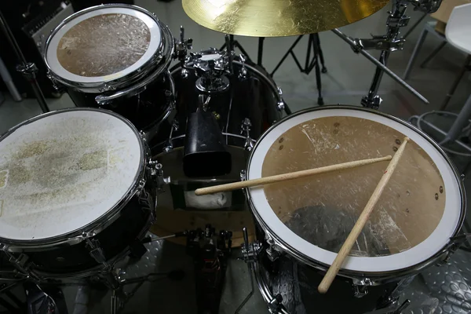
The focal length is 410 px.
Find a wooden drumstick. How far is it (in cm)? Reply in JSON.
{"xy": [287, 177], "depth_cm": 81.2}
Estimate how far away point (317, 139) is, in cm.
92.3
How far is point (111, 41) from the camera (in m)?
1.162
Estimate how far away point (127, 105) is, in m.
1.088
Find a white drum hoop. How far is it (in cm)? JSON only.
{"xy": [328, 256], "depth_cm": 71.4}
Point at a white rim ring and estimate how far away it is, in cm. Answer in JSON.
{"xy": [359, 261], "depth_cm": 70.6}
